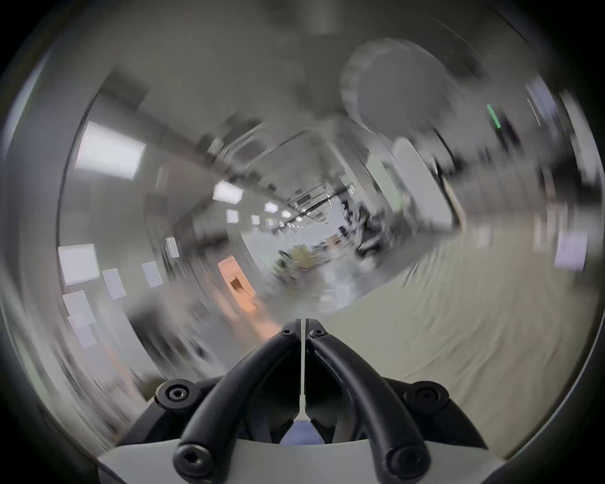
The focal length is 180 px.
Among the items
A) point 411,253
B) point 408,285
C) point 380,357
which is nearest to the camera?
point 380,357

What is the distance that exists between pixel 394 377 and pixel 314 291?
415.8cm

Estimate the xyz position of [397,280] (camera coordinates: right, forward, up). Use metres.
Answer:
(0.611, 1.033, -0.241)

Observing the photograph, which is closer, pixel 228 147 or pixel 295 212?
pixel 228 147

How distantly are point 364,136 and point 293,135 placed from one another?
2.742 m

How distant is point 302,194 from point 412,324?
7.663 meters

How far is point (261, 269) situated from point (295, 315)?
4.331 metres

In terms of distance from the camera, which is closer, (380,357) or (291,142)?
(380,357)

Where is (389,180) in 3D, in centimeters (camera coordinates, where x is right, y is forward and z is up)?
(202.6, 370.8, 146.3)

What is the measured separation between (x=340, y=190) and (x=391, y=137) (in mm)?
6847

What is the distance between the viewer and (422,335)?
1.526ft

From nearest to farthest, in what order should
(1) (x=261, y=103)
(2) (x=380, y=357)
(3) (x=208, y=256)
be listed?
(2) (x=380, y=357) → (1) (x=261, y=103) → (3) (x=208, y=256)

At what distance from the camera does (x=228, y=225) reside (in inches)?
300.62

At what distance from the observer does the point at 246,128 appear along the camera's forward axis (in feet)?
9.396

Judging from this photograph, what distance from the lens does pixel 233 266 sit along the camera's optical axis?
750.4 cm

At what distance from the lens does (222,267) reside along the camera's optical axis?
7.478m

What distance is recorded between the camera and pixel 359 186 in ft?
18.927

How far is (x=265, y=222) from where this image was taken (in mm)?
7708

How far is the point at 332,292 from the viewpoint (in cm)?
348.9

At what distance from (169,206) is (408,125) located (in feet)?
25.450

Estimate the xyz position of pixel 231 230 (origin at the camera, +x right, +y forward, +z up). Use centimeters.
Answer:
(-319.4, 762.6, 55.1)

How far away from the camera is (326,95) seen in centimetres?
450.3

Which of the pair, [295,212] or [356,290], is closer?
[356,290]
